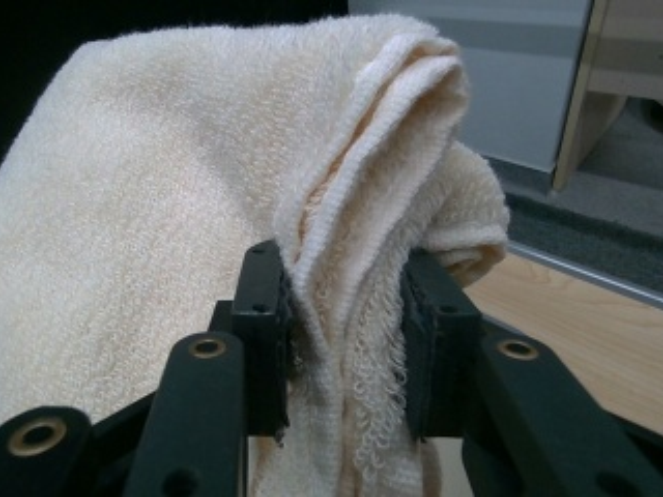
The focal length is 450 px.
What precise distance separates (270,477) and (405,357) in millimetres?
37

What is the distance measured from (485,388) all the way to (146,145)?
10.3 cm

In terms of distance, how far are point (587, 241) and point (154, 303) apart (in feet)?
4.464

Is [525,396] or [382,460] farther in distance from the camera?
[382,460]

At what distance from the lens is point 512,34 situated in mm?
1192

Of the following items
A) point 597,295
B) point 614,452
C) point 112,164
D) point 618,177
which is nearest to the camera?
point 614,452

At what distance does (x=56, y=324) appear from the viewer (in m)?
0.106

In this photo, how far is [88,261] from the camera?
0.114m

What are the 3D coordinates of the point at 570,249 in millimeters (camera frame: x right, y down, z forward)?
(636, 3, 1252)

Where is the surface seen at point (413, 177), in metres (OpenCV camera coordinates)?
(0.014, -0.013, 0.082)

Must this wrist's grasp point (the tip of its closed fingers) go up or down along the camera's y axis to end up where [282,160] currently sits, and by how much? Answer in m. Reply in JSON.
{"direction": "up", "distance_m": 0.024}

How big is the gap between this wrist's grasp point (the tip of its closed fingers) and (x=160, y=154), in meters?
0.056

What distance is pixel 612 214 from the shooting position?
4.206ft

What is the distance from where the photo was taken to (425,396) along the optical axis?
7.8 cm

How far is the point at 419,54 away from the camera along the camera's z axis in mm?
79

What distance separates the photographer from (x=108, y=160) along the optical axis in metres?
0.125

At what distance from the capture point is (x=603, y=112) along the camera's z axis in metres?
1.435

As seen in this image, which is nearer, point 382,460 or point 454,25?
point 382,460

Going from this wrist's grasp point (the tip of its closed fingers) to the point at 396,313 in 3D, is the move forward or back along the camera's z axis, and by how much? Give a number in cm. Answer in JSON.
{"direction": "back", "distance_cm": 2.8}

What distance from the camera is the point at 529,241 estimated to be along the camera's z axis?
1302 mm

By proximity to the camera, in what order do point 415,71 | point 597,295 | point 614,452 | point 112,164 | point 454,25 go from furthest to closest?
1. point 454,25
2. point 597,295
3. point 112,164
4. point 415,71
5. point 614,452

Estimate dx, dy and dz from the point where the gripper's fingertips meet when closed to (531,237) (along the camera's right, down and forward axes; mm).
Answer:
(556, -38, 1192)

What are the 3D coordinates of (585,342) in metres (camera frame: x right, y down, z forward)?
(0.201, 0.075, 0.373)

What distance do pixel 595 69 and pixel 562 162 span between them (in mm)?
263

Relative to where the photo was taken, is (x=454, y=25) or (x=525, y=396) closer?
(x=525, y=396)

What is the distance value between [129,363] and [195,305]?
20mm

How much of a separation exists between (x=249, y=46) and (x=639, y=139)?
1756mm
